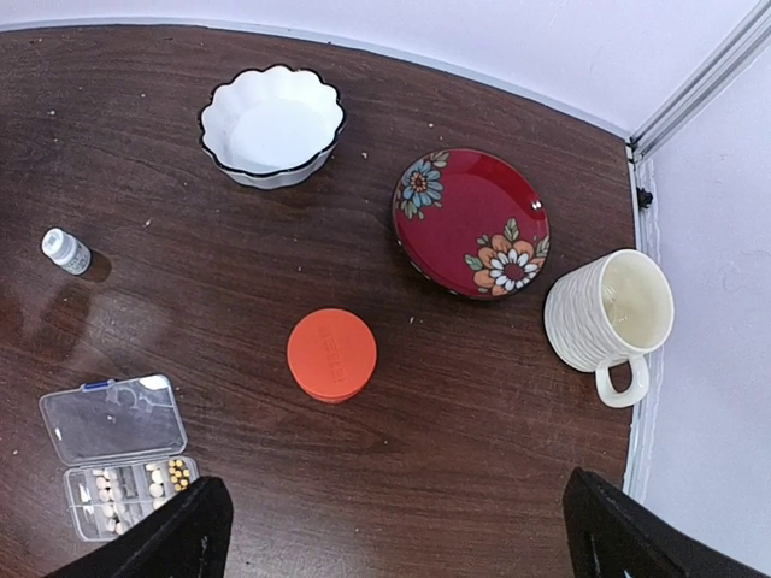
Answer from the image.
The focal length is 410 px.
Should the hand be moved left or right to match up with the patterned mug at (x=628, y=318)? right
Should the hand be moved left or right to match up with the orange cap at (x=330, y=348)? left
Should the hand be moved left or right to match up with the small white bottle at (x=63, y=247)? left
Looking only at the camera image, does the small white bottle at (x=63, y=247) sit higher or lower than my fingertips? higher
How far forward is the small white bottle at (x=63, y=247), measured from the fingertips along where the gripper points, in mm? about 202 mm
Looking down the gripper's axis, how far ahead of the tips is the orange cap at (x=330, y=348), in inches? about 5.2 in
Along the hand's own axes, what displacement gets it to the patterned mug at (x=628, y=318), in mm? right: 224 mm, down: 80 mm, forward: 243 mm
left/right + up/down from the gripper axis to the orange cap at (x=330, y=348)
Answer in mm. left: 37 mm, down: 37 mm
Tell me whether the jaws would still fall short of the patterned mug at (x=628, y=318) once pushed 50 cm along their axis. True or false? false
